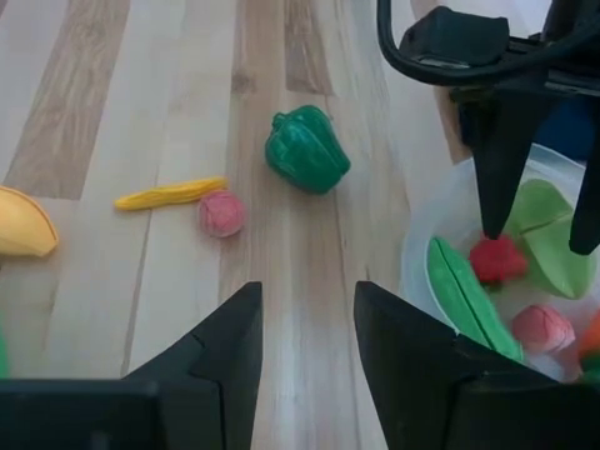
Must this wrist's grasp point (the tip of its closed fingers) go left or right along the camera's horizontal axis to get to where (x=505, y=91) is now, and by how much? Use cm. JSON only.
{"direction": "right", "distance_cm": 8.7}

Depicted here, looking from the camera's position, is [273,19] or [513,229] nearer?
[513,229]

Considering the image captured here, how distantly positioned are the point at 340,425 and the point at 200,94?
24.1 cm

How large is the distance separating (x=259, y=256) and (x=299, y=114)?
0.303ft

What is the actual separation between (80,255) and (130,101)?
0.397 ft

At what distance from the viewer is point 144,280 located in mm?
226

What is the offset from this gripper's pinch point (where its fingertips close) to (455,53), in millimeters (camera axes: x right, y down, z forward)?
(61, -91, 63)

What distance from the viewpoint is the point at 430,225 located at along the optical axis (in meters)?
0.245

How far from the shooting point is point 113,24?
31.4 cm

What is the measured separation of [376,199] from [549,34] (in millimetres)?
133

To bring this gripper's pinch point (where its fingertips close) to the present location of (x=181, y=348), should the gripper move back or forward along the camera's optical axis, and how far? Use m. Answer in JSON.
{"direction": "back", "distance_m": 0.043}

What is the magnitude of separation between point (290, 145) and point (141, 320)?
0.133 meters

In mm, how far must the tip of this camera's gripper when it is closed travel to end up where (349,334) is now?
141

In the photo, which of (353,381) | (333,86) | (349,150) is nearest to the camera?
(353,381)

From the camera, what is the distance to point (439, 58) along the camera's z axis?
173mm

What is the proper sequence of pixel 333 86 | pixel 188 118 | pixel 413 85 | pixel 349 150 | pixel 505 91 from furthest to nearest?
pixel 413 85
pixel 333 86
pixel 349 150
pixel 188 118
pixel 505 91

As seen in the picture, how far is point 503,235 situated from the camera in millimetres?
263

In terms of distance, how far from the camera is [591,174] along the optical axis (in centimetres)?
22.5

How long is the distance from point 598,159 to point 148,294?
9.94 inches

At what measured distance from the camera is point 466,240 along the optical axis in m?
0.263

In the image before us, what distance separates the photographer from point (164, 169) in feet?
0.863

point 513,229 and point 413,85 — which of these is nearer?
point 513,229

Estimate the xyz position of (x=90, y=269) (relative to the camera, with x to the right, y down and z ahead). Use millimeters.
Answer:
(-119, 25, 222)

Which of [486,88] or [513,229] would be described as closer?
[486,88]

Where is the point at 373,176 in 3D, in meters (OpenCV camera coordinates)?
(0.053, -0.035, 0.302)

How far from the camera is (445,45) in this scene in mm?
172

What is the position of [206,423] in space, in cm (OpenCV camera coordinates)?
(-1.2, 2.5, 5.0)
